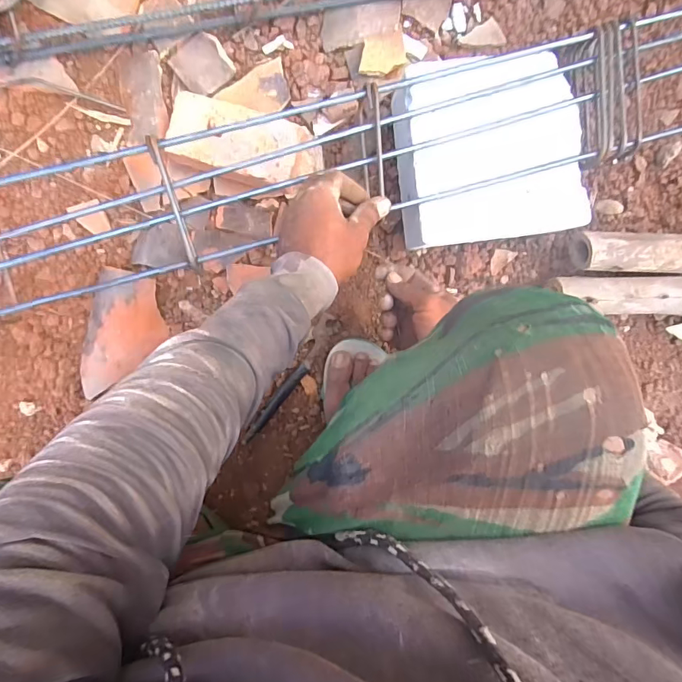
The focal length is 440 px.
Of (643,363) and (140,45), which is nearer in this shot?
(140,45)

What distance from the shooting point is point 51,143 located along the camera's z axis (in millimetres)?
586

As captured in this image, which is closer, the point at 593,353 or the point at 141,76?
the point at 593,353

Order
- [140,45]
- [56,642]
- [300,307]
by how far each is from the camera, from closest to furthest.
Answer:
1. [56,642]
2. [300,307]
3. [140,45]

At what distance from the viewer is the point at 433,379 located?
239mm

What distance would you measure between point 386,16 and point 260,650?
66.5 cm

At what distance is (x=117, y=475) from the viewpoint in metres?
0.252

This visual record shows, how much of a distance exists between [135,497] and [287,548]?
0.100m

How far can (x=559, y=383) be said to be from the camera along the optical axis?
0.206 metres

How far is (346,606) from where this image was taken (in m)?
0.221

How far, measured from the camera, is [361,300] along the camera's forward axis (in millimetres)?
635

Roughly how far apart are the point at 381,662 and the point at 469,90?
0.523 metres

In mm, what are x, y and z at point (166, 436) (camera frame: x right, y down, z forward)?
(-107, 59, 278)

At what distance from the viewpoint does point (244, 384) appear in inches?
13.27

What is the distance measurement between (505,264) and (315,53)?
0.384 m

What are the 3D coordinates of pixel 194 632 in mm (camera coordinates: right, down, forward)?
(-80, 160, 251)

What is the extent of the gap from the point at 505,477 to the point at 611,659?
0.081m

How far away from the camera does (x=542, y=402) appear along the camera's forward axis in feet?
0.676

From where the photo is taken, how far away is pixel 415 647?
19.7 centimetres

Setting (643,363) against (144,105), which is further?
(643,363)

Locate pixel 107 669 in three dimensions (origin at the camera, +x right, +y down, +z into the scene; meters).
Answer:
(-0.106, 0.148, 0.208)

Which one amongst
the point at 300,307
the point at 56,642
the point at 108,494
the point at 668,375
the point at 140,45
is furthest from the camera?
the point at 668,375

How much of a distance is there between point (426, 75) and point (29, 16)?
1.651 ft
